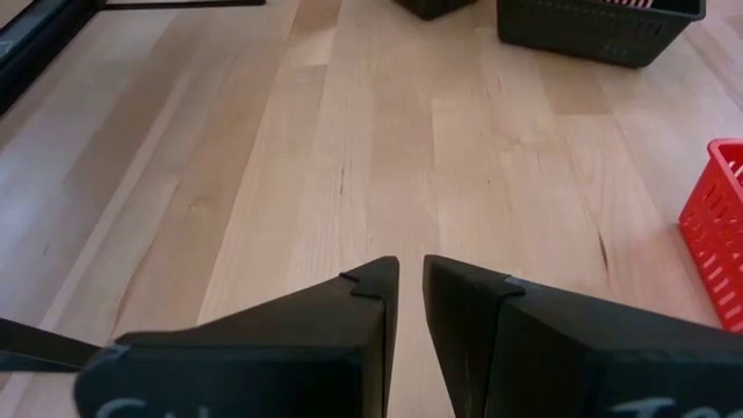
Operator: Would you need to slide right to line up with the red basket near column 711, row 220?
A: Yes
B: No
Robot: A
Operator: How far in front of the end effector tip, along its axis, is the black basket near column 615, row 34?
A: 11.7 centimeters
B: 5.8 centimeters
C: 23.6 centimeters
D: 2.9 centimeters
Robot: C
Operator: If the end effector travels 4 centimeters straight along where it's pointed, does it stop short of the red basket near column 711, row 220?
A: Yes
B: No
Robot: A
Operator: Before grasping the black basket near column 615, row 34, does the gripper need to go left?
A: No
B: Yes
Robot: A
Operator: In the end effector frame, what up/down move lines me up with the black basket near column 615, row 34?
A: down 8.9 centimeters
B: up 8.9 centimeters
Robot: B
